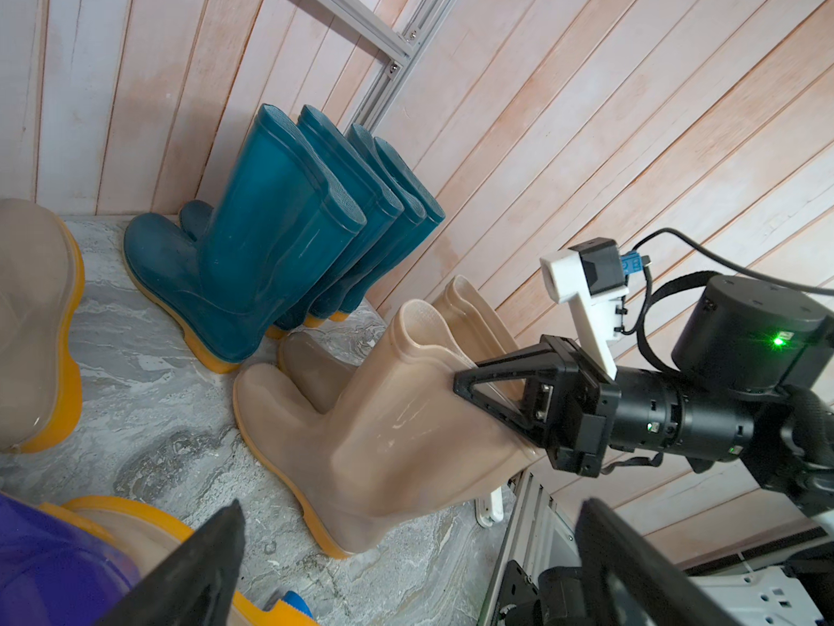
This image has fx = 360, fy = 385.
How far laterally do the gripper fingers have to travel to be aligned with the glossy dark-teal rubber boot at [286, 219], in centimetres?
left 12.8

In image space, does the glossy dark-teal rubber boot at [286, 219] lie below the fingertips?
no

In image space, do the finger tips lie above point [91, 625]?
yes

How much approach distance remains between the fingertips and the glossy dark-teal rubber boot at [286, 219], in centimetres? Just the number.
30.9

